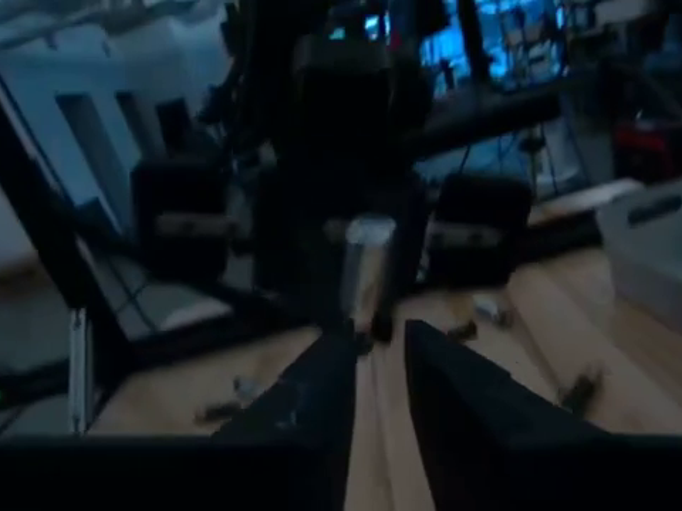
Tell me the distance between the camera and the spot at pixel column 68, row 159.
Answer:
13.7 ft.
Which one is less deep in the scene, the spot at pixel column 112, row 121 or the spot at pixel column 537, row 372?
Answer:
The spot at pixel column 537, row 372.
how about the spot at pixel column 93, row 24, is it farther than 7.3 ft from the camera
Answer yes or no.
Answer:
Yes.
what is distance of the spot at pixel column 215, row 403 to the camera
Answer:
1.6 ft.
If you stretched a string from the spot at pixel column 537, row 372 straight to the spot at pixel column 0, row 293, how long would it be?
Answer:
16.0 ft.
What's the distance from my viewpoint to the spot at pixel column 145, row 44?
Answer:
13.8 ft.
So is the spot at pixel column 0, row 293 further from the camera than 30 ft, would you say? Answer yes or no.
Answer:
No.
